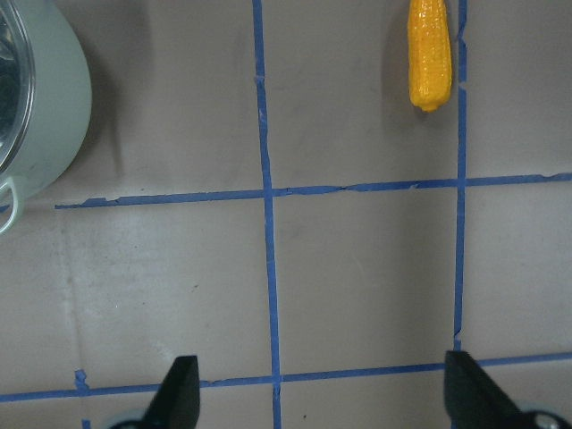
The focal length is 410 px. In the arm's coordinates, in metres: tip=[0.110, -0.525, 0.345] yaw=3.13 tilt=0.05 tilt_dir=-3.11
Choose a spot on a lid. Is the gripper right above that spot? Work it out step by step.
Lid: at (14, 130)
Where the gripper would land: (286, 236)
Offset right in the picture ≈ -0.231 m
Offset up in the picture ≈ 0.115 m
Picture right, in the arm's axes = (cos(yaw), sin(yaw)) = (cos(3.13), sin(3.13)) = (-1.000, 0.012)
Picture up, in the arm's axes = (-sin(yaw), cos(yaw)) = (-0.012, -1.000)
Move = offset right * picture right + offset up * picture up = -0.231 * (-1.000, 0.012) + 0.115 * (-0.012, -1.000) = (0.230, -0.118) m
Goal = tip + move = (0.110, -0.525) + (0.230, -0.118) = (0.340, -0.643) m
Length of the move = sqrt(0.230^2 + (-0.118)^2) = 0.259 m
Lined up (within 0.02 m)? 0.259 >= 0.02, so no
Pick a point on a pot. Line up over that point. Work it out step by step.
Pot: at (45, 75)
Where the gripper would land: (286, 236)
Offset right in the picture ≈ -0.207 m
Offset up in the picture ≈ 0.163 m
Picture right, in the arm's axes = (cos(yaw), sin(yaw)) = (cos(3.13), sin(3.13)) = (-1.000, 0.012)
Picture up, in the arm's axes = (-sin(yaw), cos(yaw)) = (-0.012, -1.000)
Move = offset right * picture right + offset up * picture up = -0.207 * (-1.000, 0.012) + 0.163 * (-0.012, -1.000) = (0.205, -0.165) m
Goal = tip + move = (0.110, -0.525) + (0.205, -0.165) = (0.315, -0.690) m
Length of the move = sqrt(0.205^2 + (-0.165)^2) = 0.263 m
Lined up before moving (within 0.02 m)? 0.263 >= 0.02, so no
